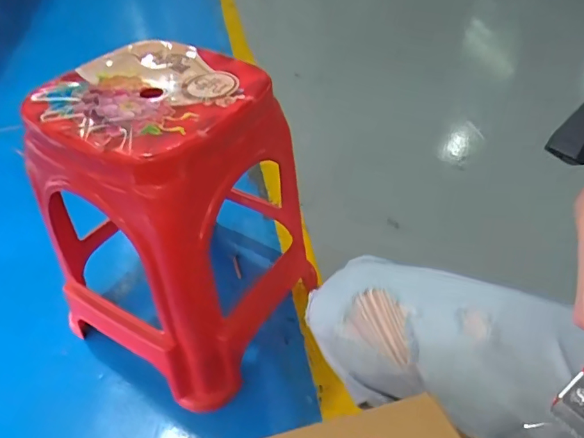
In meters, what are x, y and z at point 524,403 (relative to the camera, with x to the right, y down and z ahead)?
(0.233, 0.185, 0.470)

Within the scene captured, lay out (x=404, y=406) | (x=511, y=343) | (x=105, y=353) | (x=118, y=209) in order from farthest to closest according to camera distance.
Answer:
(x=105, y=353)
(x=118, y=209)
(x=511, y=343)
(x=404, y=406)

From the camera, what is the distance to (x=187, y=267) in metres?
0.667

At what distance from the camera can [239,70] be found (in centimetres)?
68.2

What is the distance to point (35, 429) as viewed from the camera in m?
0.799

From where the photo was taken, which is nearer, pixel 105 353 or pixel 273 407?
pixel 273 407

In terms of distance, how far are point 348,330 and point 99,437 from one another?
20.68 inches

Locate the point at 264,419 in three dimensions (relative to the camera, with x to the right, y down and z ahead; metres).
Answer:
(-0.045, 0.331, 0.774)

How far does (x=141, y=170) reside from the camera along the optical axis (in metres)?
0.553

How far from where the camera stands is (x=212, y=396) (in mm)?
812

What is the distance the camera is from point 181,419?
31.64 inches

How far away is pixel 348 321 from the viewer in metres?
0.532

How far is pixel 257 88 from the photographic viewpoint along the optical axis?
65.4 centimetres

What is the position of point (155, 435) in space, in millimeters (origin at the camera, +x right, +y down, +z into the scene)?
(-229, 363, 788)

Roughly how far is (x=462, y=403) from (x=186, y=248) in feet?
1.282

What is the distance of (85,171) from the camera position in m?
0.601

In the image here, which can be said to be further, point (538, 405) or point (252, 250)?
point (252, 250)

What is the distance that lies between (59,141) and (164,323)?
0.298 m

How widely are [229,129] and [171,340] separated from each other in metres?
0.346

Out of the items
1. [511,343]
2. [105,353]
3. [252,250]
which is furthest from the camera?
[252,250]

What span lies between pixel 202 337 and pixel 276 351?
0.714 ft

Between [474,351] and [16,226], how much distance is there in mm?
967

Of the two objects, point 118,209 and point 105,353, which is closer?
point 118,209
